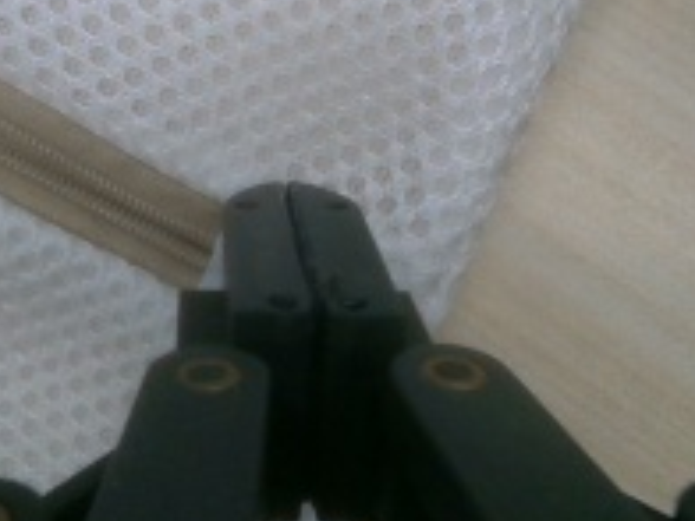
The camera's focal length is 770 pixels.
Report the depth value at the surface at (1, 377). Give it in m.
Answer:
Maybe 0.110 m.
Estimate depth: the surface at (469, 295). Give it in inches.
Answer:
I'd estimate 4.5 in.
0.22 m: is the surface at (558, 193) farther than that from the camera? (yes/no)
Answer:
No.
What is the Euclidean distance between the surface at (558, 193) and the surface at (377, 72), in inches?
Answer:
Roughly 1.2 in in a straight line.
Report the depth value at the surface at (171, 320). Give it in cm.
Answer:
9.9 cm or so.
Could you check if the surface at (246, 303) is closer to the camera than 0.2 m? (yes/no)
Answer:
Yes.
